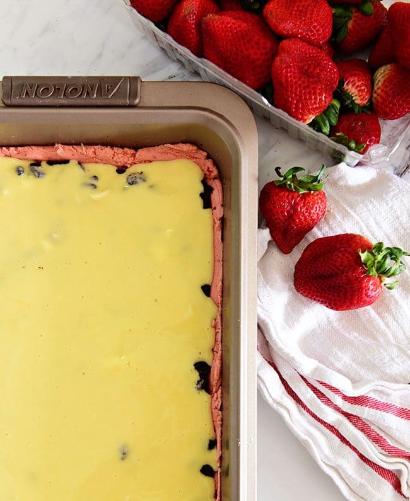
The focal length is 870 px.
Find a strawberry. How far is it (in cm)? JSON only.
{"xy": [346, 271], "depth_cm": 49.1}
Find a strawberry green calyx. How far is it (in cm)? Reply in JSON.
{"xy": [301, 181], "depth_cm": 50.2}
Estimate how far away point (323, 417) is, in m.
0.516
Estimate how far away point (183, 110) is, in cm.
51.4
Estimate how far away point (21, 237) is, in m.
0.543
